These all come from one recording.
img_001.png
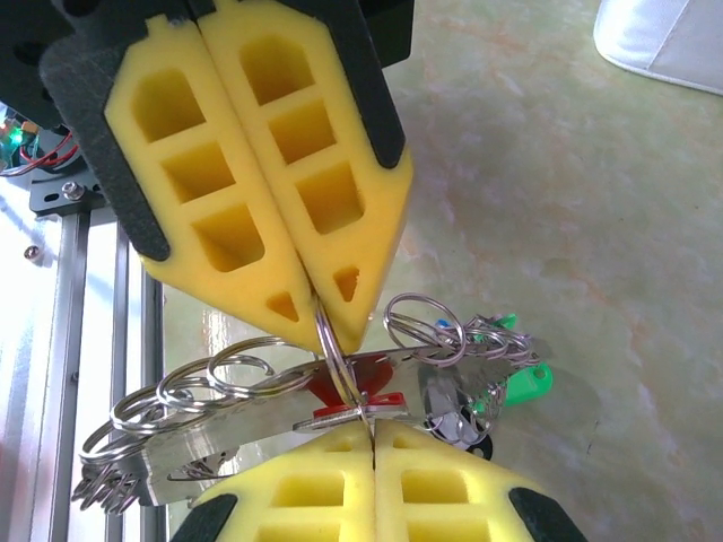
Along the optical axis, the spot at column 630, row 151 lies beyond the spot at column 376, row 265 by 215 mm.
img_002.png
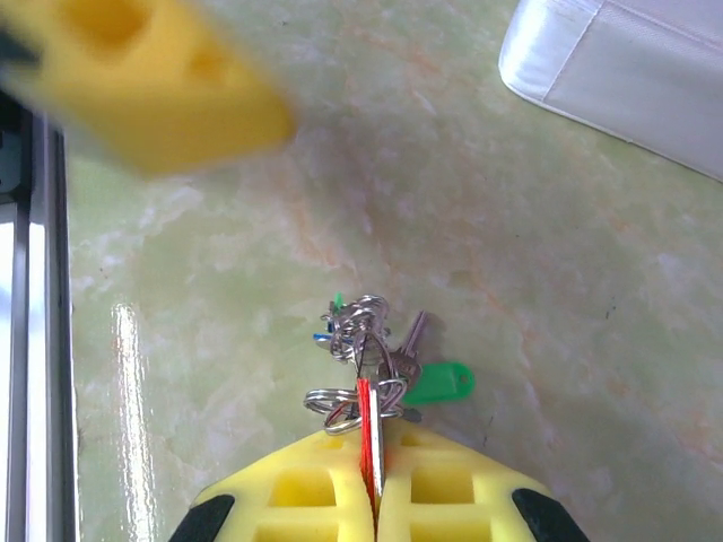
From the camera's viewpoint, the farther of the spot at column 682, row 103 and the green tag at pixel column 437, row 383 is the spot at column 682, row 103.
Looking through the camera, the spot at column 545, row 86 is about 346 mm away.
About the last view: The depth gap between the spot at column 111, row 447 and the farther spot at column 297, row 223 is 65 mm.
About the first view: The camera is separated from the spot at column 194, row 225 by 76 mm.
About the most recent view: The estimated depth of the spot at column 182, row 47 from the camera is 67 mm.
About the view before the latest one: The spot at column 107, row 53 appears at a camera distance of 72 mm.
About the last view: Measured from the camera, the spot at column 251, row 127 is 73 mm away.
